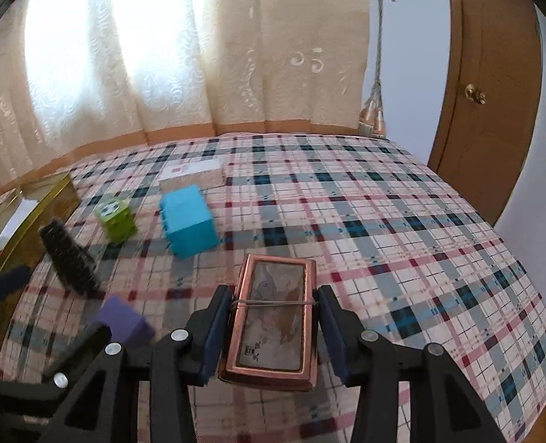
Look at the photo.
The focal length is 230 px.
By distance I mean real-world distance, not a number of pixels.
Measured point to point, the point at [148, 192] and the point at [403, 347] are 317mm apart.
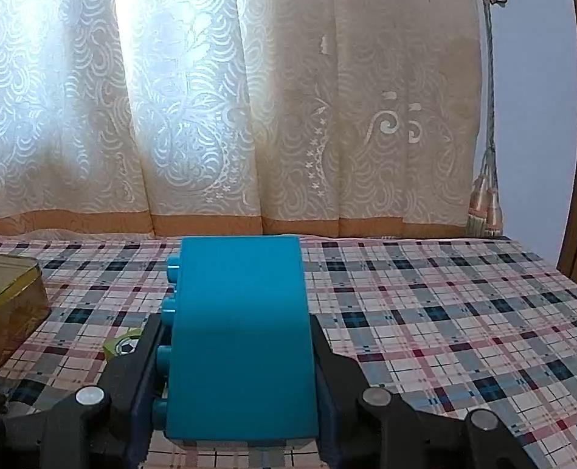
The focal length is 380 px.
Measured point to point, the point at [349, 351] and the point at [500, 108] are 484mm apart.
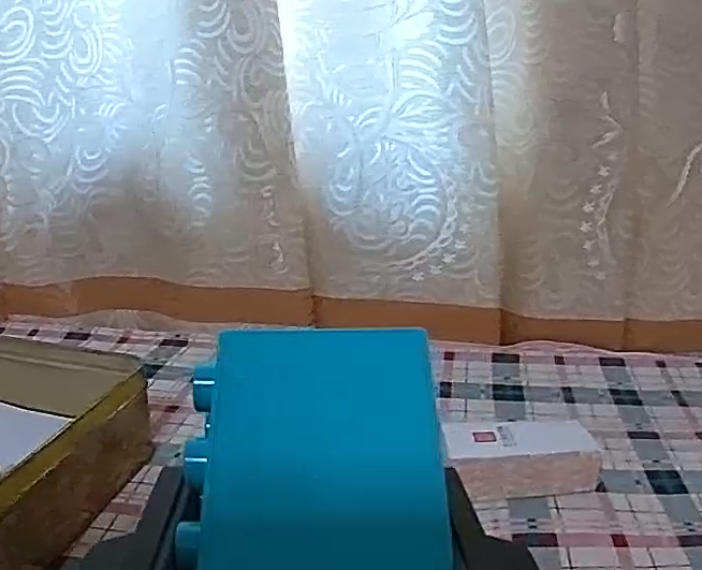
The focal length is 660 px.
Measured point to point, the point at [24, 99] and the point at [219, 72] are 174mm apart.
